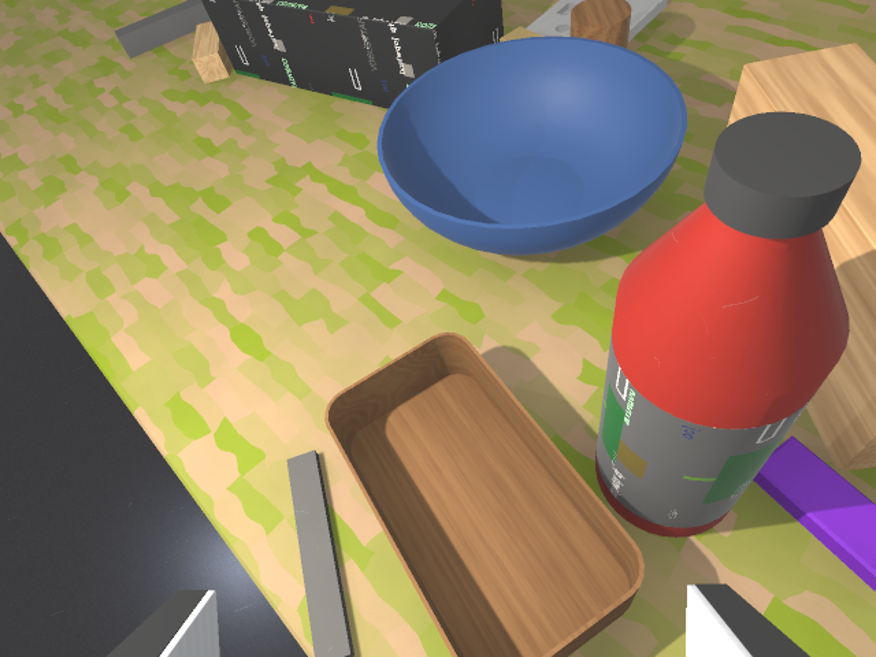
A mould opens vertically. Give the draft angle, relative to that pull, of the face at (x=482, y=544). 90°
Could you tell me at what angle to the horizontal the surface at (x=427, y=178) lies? 44°
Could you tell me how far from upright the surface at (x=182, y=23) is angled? 0°
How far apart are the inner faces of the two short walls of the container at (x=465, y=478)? 146 mm
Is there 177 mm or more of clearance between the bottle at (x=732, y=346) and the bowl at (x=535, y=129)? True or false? False
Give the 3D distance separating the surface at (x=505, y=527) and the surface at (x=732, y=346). 162 mm
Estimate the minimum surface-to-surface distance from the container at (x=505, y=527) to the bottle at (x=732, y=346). 13 mm
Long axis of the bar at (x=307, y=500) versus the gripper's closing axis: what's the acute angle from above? 74°
